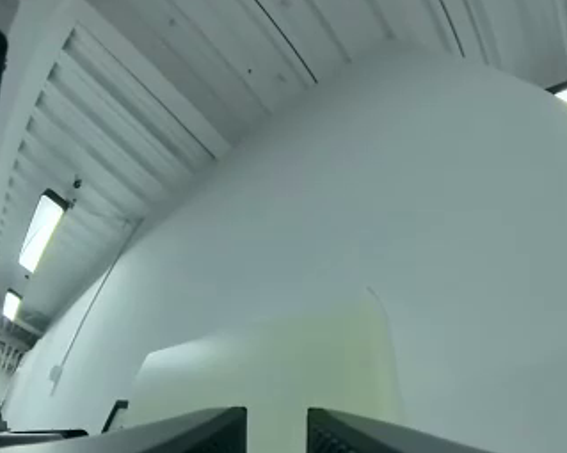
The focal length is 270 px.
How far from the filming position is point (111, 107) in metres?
1.428

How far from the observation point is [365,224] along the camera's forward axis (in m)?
0.408

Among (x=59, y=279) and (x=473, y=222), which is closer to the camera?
(x=473, y=222)

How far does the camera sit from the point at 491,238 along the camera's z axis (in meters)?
0.261

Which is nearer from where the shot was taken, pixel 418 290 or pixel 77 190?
pixel 418 290

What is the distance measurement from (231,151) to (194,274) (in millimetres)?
848

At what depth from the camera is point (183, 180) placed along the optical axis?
1725 mm

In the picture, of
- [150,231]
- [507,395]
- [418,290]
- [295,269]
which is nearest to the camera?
[507,395]

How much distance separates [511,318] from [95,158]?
215.4cm

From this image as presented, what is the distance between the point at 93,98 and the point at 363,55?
1507 millimetres

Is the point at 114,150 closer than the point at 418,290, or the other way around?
the point at 418,290

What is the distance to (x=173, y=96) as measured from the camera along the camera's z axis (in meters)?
1.200

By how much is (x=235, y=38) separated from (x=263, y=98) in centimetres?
33.0

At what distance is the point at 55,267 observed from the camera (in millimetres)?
2375

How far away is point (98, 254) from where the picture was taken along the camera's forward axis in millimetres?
2220

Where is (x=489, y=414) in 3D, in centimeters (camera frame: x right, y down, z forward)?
(17.0, 14.4, 15.1)

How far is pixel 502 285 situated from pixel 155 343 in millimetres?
668

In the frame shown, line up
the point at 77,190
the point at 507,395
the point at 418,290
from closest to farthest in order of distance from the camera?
the point at 507,395
the point at 418,290
the point at 77,190

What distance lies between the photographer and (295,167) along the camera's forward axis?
0.722m

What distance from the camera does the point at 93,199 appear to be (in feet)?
6.046

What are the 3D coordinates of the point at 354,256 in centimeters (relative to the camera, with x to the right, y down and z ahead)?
(10.2, 4.2, 37.6)

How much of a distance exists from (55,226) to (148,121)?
952 millimetres

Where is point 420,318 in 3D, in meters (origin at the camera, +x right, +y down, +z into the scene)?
(0.144, 0.093, 0.251)
